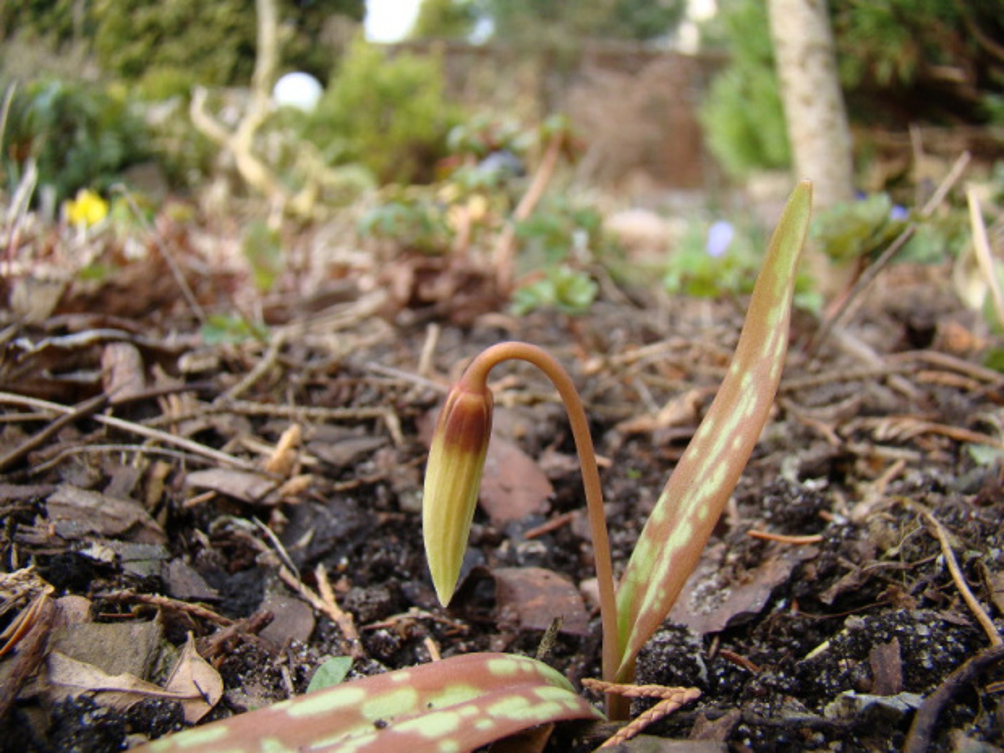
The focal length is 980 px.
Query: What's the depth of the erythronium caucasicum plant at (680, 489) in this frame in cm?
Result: 17.5
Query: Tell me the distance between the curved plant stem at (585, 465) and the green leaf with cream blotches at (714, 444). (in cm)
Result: 2.4
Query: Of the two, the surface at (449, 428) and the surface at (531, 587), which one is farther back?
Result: surface at (531, 587)
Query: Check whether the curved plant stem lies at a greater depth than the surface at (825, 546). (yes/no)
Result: No
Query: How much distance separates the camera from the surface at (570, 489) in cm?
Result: 25.6
